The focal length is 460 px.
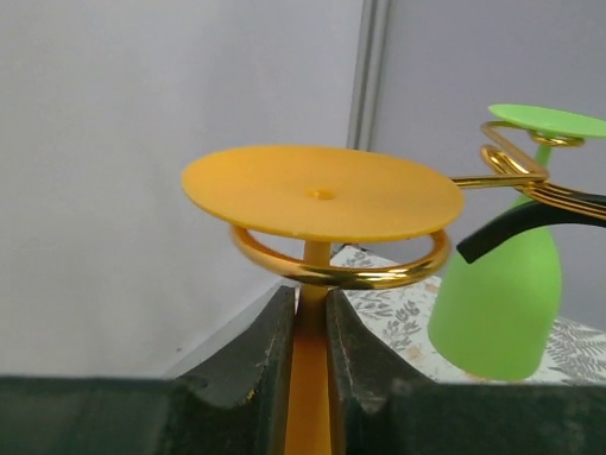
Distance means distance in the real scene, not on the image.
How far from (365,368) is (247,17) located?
402 millimetres

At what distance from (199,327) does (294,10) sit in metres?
0.344

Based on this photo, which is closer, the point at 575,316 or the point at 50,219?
the point at 50,219

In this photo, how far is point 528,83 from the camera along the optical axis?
0.559 metres

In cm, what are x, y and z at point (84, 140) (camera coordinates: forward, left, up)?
(31.2, 14.5, 5.8)

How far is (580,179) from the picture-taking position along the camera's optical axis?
564mm

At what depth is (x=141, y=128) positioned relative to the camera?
1.152 ft

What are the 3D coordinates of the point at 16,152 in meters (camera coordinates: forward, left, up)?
(0.274, 0.168, 0.044)

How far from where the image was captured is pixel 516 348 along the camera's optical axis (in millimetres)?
290

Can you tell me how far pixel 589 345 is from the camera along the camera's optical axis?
20.45 inches

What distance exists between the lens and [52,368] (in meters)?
0.342

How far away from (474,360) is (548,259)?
3.20 inches

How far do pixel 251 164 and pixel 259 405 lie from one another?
3.31 inches

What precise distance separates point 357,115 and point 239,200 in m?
0.584

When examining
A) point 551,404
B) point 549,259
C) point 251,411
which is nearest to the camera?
point 551,404

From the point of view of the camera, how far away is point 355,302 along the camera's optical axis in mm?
569

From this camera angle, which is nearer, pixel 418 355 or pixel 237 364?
pixel 237 364

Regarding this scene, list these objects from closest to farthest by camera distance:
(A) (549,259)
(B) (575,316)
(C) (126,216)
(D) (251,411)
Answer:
(D) (251,411)
(A) (549,259)
(C) (126,216)
(B) (575,316)

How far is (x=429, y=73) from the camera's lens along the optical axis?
615 mm

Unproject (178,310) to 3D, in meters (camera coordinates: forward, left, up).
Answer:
(0.454, 0.121, -0.082)

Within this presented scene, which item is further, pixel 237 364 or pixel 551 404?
pixel 237 364

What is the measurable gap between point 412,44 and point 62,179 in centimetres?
48.0

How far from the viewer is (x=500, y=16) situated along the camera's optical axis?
0.550 m
